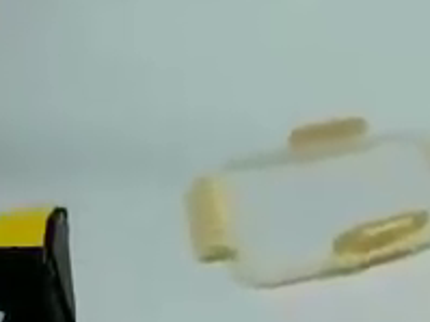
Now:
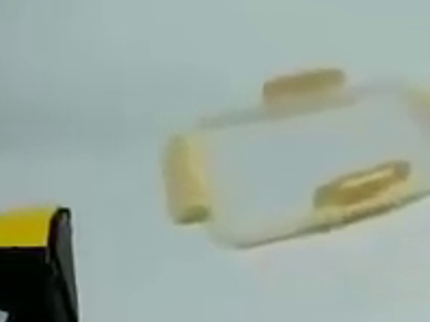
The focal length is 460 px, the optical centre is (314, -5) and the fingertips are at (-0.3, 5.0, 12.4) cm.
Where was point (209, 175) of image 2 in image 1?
[233, 216]
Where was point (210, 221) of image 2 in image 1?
[233, 261]
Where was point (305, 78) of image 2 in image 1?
[331, 127]
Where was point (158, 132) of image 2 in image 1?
[185, 173]
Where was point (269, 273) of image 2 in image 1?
[288, 313]
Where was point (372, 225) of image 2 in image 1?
[390, 269]
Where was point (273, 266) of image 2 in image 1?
[293, 307]
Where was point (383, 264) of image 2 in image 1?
[398, 307]
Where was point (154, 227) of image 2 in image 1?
[177, 265]
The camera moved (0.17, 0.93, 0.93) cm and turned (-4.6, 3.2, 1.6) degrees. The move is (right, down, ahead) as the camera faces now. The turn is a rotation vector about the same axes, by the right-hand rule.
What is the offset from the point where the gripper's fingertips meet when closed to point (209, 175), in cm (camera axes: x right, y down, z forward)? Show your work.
In image 1: (233, 216)
Lens distortion: too large to triangulate
Depth by eye ≈ 26.6 cm
Right of the camera ≈ -6.5 cm
Down from the camera ≈ 11.3 cm
From the fingertips = (right, down, depth) − fingertips = (-6.5, 11.3, 26.6) − (-0.3, 5.0, 12.4) = (-6.2, 6.3, 14.2) cm
Would the fingertips close on that exact spot? no
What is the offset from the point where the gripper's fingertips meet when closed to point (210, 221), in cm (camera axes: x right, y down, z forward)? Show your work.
In image 1: (233, 261)
Lens distortion: too large to triangulate
Depth by eye ≈ 23.5 cm
Right of the camera ≈ -5.9 cm
Down from the camera ≈ 12.9 cm
From the fingertips = (right, down, depth) − fingertips = (-5.9, 12.9, 23.5) − (-0.3, 5.0, 12.4) = (-5.6, 7.9, 11.1) cm
Would the fingertips close on that exact spot? no
